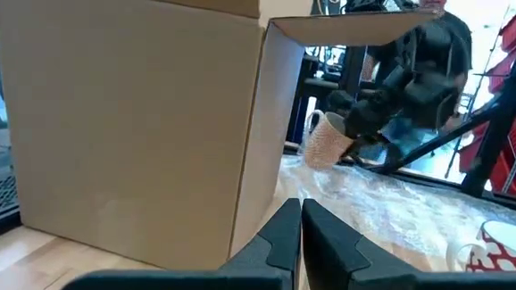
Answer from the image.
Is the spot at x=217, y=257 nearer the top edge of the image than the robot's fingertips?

no

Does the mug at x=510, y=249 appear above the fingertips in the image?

no

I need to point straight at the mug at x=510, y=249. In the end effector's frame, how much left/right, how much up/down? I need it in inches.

right: 9.9 and down: 5.7

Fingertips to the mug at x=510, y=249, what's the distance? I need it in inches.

13.3

